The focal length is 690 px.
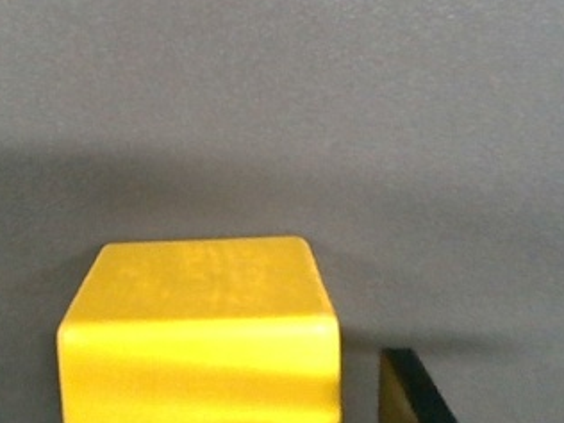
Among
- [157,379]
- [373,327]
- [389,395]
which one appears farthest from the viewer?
[373,327]

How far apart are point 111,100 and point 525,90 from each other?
98mm

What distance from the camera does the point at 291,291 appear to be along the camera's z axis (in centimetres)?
13.5

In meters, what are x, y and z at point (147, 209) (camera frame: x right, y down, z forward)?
(-0.032, -0.001, 0.165)

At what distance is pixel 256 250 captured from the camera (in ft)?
0.522

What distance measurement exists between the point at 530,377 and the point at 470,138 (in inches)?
2.49

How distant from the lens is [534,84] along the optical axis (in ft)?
0.551

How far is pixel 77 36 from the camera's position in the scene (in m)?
0.153

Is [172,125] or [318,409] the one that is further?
[172,125]

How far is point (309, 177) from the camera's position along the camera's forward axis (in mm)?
167

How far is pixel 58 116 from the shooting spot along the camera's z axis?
0.515 feet

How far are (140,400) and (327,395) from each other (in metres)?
0.032

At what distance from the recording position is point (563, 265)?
0.179 metres

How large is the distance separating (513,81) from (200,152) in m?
0.076

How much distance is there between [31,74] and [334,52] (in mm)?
71

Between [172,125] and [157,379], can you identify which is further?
[172,125]

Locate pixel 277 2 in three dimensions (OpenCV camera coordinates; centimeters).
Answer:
(-0.1, -4.8, 15.6)

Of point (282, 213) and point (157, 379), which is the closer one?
point (157, 379)

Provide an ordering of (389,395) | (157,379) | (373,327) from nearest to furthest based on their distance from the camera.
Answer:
(157,379) → (389,395) → (373,327)

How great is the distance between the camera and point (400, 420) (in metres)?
0.139

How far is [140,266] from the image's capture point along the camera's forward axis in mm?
148

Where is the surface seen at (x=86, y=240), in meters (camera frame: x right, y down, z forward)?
(-0.047, 0.007, 0.165)

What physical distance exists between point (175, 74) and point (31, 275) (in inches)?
2.38
